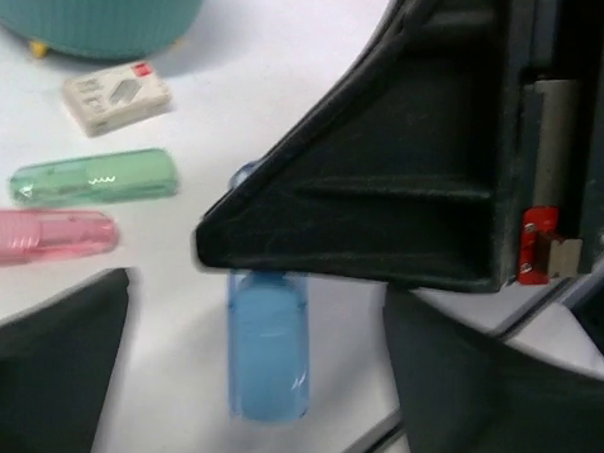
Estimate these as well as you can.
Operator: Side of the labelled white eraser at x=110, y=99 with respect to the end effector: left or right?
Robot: left
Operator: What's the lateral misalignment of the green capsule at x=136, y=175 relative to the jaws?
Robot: 6.9 centimetres left
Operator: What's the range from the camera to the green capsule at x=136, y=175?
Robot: approx. 27.0 centimetres
